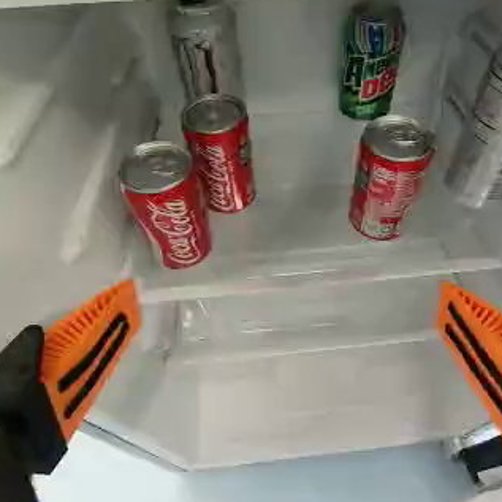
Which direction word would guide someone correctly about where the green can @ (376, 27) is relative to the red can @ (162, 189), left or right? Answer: right
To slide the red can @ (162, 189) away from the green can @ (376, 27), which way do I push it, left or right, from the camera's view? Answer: left
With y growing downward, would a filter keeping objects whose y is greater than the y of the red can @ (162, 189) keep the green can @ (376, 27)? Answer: no
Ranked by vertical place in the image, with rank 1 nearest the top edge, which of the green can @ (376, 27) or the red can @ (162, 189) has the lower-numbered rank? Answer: the green can
